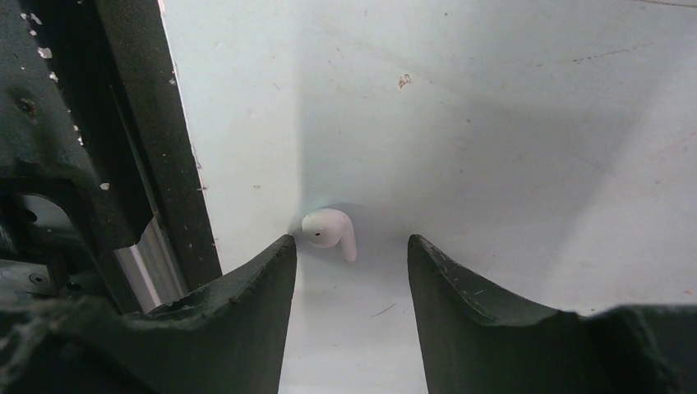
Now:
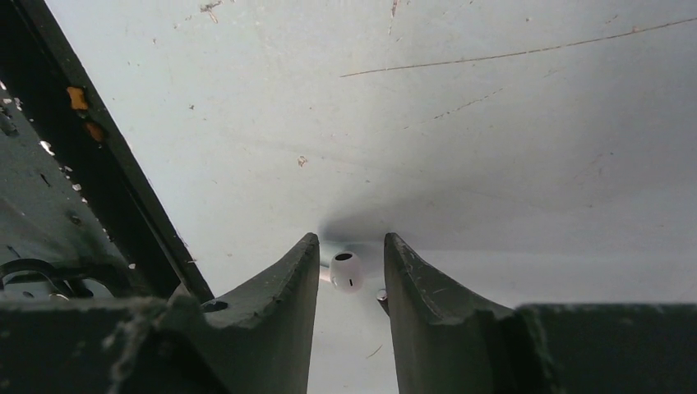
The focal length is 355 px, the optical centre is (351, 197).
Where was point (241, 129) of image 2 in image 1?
[343, 20]
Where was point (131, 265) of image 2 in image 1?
[104, 185]
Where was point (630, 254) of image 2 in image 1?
[661, 231]
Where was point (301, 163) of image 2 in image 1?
[402, 83]
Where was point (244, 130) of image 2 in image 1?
[348, 22]
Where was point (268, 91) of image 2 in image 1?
out of view
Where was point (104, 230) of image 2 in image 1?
[76, 128]
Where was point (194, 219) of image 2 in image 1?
[224, 133]
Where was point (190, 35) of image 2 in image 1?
out of view
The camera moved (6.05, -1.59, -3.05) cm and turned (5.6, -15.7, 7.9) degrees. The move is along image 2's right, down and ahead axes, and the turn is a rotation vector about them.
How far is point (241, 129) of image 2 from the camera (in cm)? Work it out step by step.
Same point in image 1: (343, 20)
Lens distortion: small
Corrected for the turn = (343, 20) rotated by (-5.6, 15.7, -7.9) degrees = (418, 54)
Parallax in x = 418 − 241 = 177 px
Pixels from centre = 418 − 351 = 67 px
Depth = (focal length × move right − pixels from centre × move ahead) ÷ parallax = (355 × 6.05 − 67 × (-3.05)) ÷ 177 = (2147.75 − (-204.35)) ÷ 177 = 2352.1 ÷ 177 = 13.3 cm
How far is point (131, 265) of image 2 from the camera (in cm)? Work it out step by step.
Same point in image 1: (104, 185)
Lens distortion: small
Corrected for the turn = (104, 185) rotated by (-5.6, 15.7, -7.9) degrees = (230, 243)
Parallax in x = 230 − 131 = 99 px
Pixels from centre = 230 − 351 = -121 px
Depth = (focal length × move right − pixels from centre × move ahead) ÷ parallax = (355 × 6.05 − (-121) × (-3.05)) ÷ 99 = (2147.75 − 369.05) ÷ 99 = 1778.7 ÷ 99 = 18.0 cm
